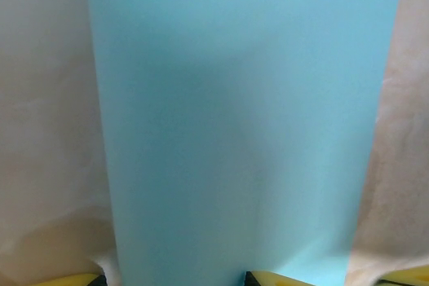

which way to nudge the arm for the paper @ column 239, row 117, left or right Relative to the end effector, the paper @ column 239, row 117 falls on the right.
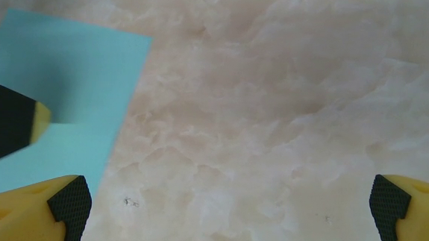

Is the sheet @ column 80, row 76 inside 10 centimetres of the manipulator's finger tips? No
